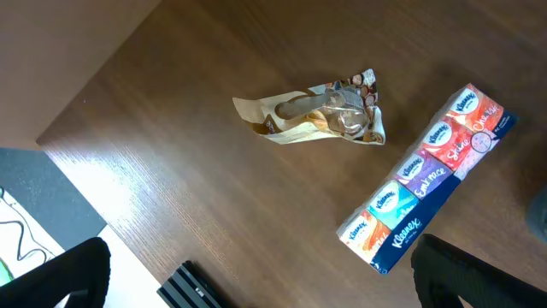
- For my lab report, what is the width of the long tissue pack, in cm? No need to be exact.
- 7 cm
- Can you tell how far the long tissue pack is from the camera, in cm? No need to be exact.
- 35 cm
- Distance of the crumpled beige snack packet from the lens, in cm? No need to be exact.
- 38 cm
